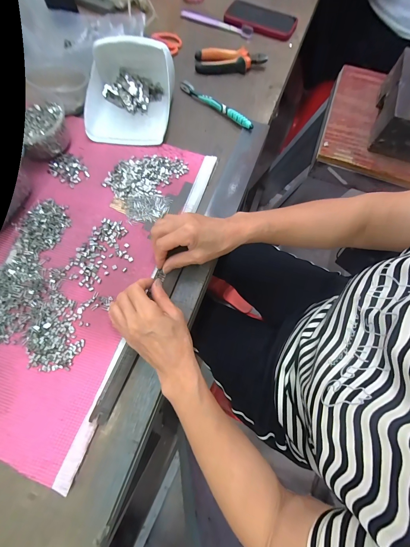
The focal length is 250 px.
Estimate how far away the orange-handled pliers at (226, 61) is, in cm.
53.6
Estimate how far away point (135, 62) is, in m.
0.412
